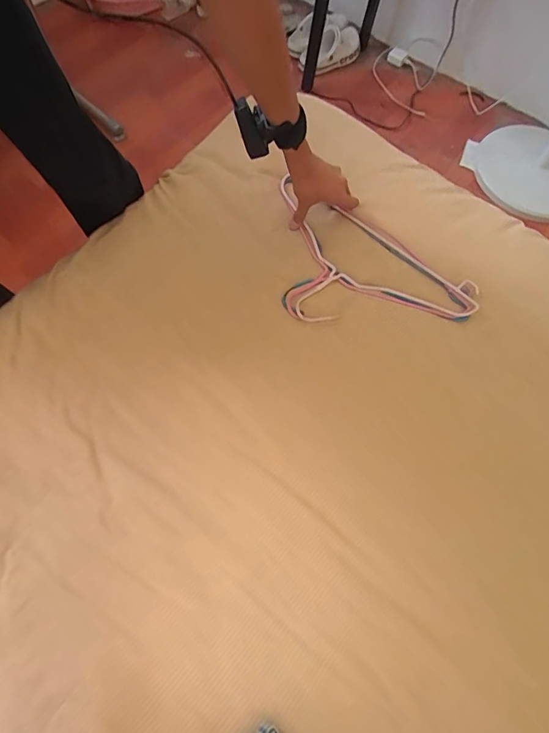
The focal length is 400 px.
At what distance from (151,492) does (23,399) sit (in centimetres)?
22.8

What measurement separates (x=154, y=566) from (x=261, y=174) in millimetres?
636

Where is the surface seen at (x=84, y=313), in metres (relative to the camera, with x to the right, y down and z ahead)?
(-0.293, -0.082, 0.623)

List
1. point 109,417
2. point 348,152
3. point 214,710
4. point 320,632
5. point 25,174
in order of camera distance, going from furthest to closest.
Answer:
point 25,174
point 348,152
point 109,417
point 320,632
point 214,710

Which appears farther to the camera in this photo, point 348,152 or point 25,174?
point 25,174

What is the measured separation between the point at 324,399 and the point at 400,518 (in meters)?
0.190

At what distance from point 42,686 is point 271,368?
1.505 ft

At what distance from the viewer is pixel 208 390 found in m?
0.585

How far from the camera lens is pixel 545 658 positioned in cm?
49.7

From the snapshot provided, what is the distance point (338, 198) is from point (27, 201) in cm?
96.8

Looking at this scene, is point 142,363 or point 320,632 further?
point 142,363

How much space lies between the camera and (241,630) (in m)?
0.473

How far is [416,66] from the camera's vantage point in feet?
4.666

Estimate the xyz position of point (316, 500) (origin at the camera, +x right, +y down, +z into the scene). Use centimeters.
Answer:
(5.6, 17.8, 53.4)

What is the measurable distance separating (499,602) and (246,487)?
35.4 centimetres

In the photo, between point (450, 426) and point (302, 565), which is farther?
point (450, 426)

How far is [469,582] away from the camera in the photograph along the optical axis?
520 mm

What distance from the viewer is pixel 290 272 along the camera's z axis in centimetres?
65.7

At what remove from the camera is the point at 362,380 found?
616 millimetres

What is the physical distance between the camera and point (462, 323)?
61.9cm

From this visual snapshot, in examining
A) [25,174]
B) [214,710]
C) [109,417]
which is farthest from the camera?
[25,174]

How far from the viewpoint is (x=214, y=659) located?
458 mm

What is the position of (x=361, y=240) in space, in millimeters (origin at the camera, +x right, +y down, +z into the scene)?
(147, -212, 680)
